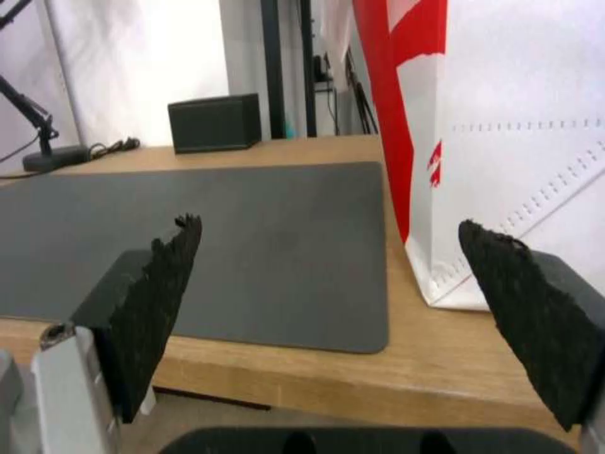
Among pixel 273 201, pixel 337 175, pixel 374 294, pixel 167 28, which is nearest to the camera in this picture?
pixel 374 294

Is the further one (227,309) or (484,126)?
(227,309)

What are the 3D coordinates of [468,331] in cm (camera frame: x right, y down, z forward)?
(11.0, 5.1, 20.4)

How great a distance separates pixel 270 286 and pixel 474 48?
195 mm

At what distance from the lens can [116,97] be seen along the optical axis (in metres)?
0.929

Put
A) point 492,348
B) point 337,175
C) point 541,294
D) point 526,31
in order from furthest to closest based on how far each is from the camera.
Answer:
point 337,175
point 492,348
point 526,31
point 541,294

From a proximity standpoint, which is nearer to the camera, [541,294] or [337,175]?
[541,294]

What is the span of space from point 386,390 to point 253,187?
1.201 ft

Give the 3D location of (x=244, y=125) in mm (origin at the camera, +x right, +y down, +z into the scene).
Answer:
(-143, -188, 737)

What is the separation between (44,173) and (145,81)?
12.55 inches

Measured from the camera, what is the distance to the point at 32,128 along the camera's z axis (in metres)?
1.003

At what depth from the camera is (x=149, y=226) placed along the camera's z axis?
0.406 metres

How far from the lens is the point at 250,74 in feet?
3.170

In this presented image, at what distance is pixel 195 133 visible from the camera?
30.15 inches

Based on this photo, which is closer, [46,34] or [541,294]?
[541,294]

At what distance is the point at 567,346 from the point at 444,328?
5.49 inches

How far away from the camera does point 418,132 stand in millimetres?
210

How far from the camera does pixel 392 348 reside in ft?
0.657

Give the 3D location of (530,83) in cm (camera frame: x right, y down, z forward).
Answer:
(12.7, -6.1, 17.0)

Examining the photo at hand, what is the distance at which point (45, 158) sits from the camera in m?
0.781

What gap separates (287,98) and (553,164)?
1104 mm

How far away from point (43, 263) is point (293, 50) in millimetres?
1199

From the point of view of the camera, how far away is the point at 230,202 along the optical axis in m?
0.454
